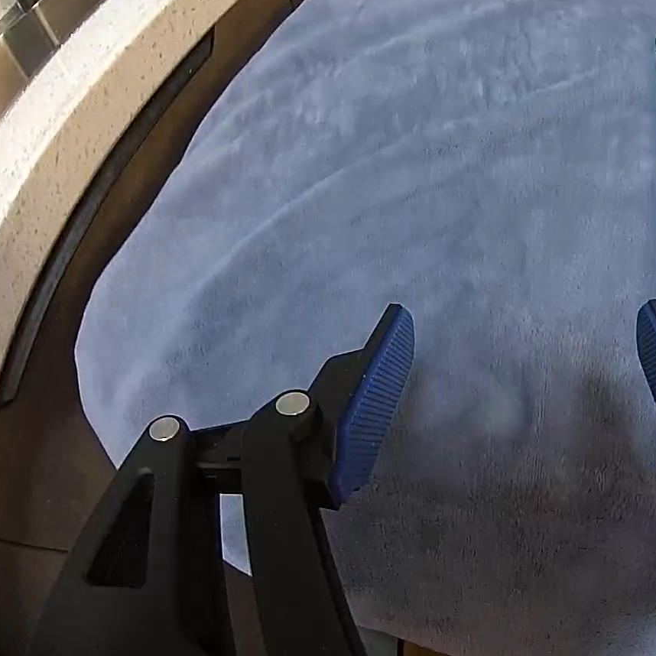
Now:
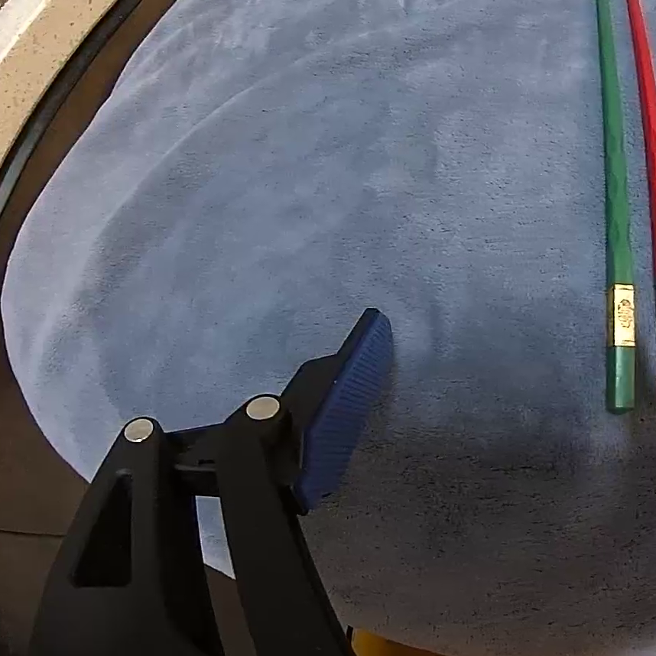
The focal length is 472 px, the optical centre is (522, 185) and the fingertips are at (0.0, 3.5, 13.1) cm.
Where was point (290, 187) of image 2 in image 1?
[387, 273]
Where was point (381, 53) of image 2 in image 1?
[467, 146]
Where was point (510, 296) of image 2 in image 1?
[590, 379]
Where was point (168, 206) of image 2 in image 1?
[263, 280]
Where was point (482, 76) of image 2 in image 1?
[562, 174]
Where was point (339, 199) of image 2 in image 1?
[437, 287]
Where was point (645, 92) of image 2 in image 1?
out of view
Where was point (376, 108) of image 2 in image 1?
[467, 202]
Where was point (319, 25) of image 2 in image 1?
[403, 109]
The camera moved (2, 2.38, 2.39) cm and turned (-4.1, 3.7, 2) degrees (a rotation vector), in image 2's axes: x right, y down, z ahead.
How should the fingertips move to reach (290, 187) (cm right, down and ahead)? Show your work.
Match in image 1: (387, 273)
Lens distortion: too large to triangulate
Depth by eye ≈ 15.8 cm
Right of the camera ≈ -8.5 cm
Down from the camera ≈ 0.1 cm
From the fingertips = (right, down, depth) - fingertips = (-8.5, 0.1, 15.8) - (0.0, 3.5, 13.1) = (-8.5, -3.4, 2.7) cm
Is that point where the fingertips would close? no
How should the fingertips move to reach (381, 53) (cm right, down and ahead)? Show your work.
Match in image 1: (467, 146)
Lens distortion: too large to triangulate
Depth by eye ≈ 19.3 cm
Right of the camera ≈ -6.1 cm
Down from the camera ≈ -5.7 cm
From the fingertips = (right, down, depth) - fingertips = (-6.1, -5.7, 19.3) - (0.0, 3.5, 13.1) = (-6.1, -9.2, 6.2) cm
Is that point where the fingertips would close? no
